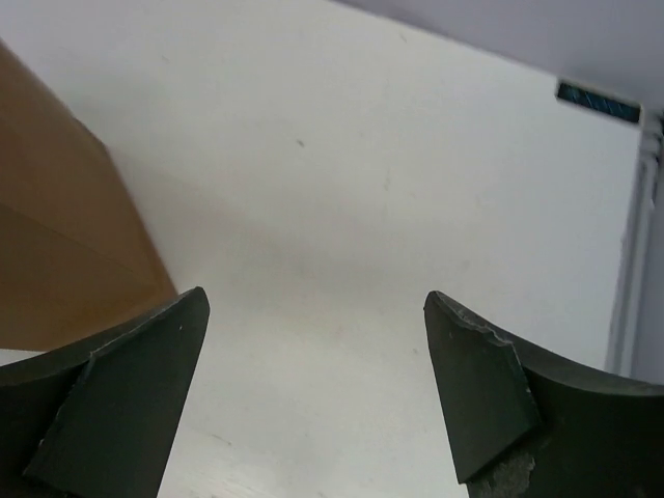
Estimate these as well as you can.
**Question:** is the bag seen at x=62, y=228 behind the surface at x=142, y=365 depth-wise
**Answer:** Yep

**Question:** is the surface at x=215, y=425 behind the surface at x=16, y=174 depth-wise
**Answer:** Yep

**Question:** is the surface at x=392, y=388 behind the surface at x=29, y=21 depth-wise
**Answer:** Nope

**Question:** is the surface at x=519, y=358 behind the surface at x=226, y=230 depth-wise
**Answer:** Nope

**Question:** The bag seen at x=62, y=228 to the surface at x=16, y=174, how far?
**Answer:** It's about 4 cm.

